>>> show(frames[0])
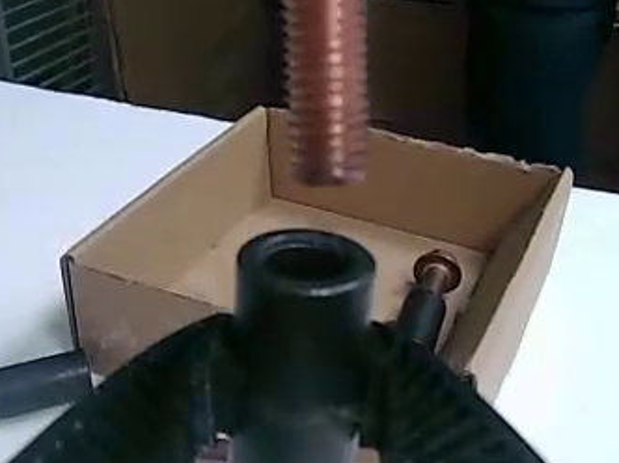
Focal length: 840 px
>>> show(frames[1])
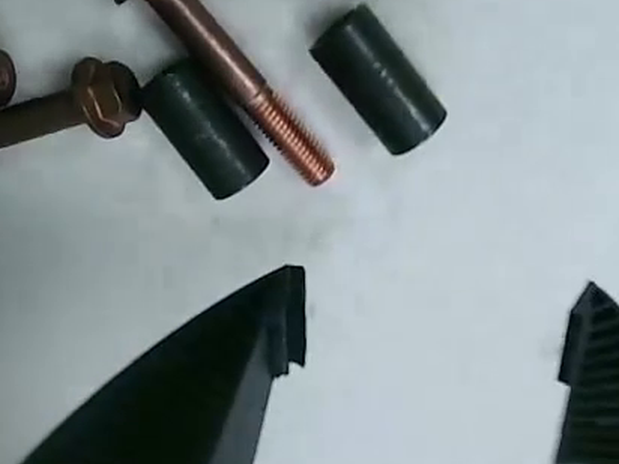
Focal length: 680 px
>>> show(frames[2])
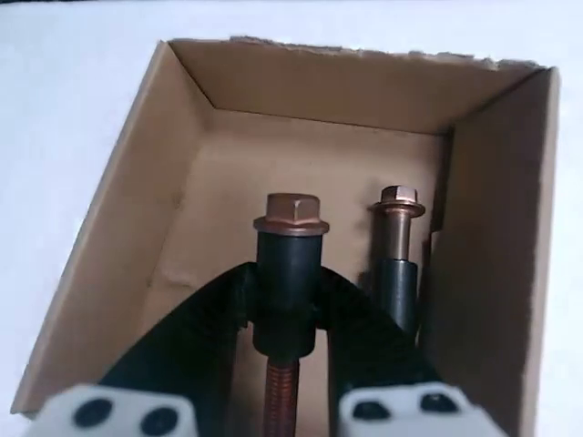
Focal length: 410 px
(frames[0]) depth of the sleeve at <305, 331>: 12.1 cm.
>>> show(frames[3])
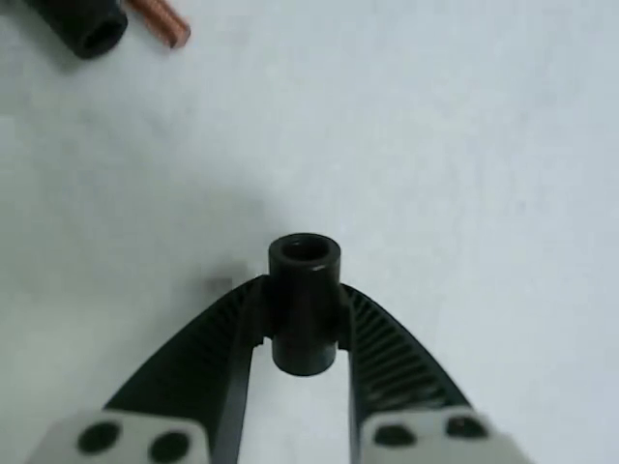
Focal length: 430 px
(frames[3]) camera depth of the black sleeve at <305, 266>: 11.2 cm.
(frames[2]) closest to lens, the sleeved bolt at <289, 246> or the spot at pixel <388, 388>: The spot at pixel <388, 388>.
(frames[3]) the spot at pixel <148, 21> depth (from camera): 13.1 cm.
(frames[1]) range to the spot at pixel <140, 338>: 21.2 cm.
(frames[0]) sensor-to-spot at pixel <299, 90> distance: 10.1 cm.
